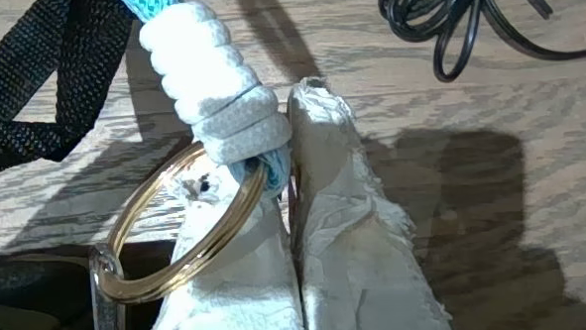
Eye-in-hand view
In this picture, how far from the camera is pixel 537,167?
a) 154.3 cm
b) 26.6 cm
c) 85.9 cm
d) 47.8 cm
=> b
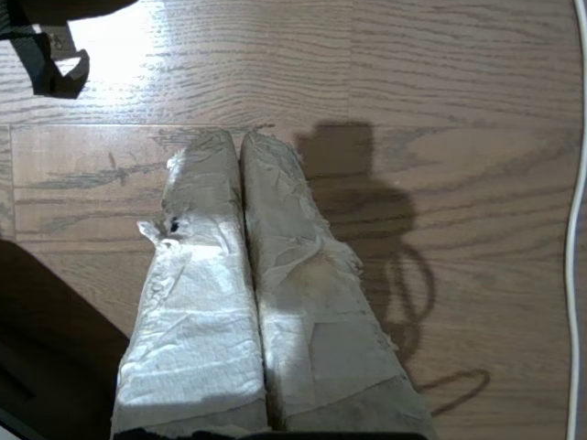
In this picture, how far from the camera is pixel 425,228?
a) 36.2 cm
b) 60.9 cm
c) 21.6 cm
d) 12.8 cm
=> b
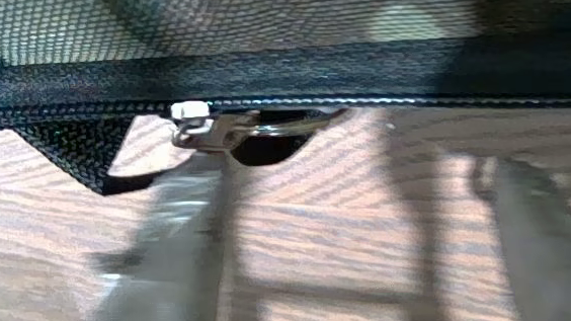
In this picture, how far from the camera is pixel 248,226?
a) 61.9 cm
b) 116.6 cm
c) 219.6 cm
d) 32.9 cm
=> d
